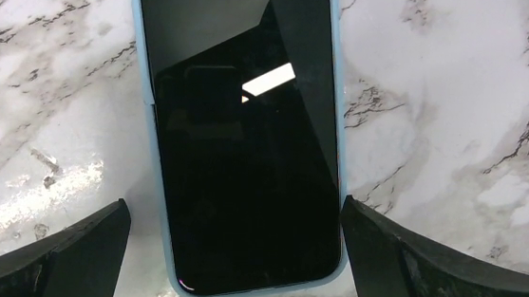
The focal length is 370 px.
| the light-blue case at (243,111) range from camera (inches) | 5.6 |
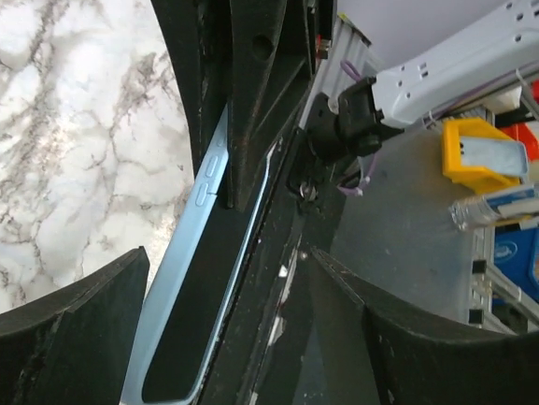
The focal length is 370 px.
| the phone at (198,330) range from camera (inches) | 6.5 |
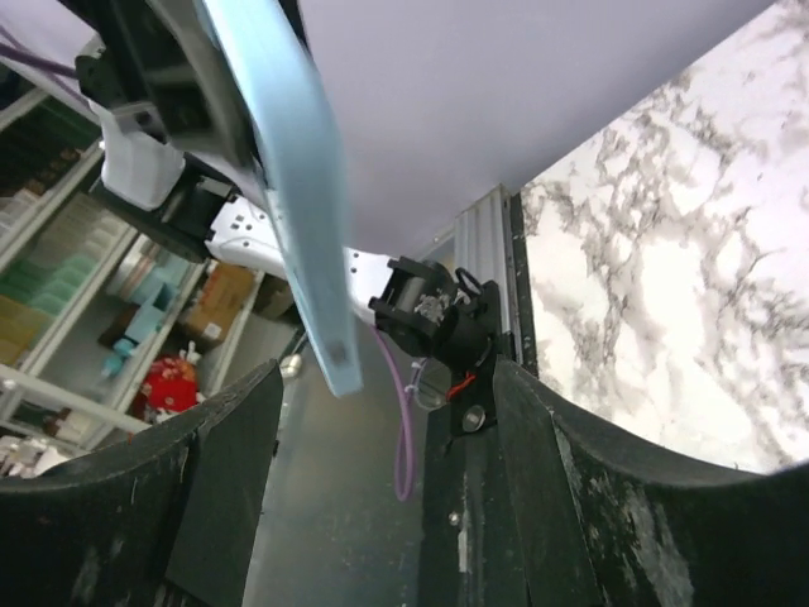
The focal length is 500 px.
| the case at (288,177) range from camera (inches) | 3.4 |
